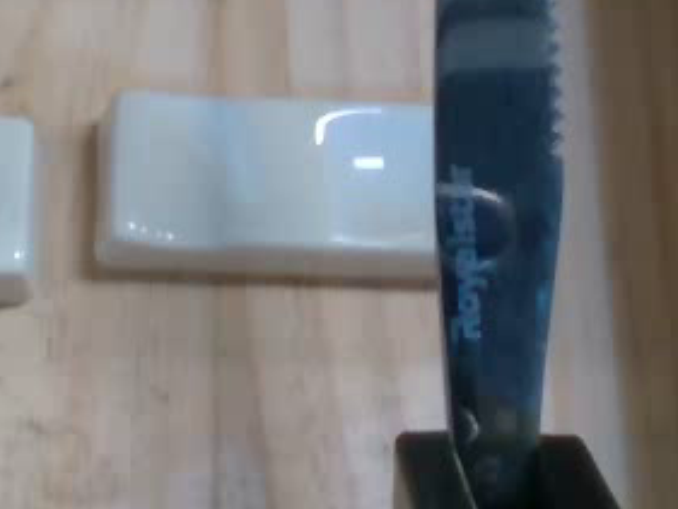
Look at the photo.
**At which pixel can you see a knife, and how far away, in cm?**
(500, 162), 18.1 cm

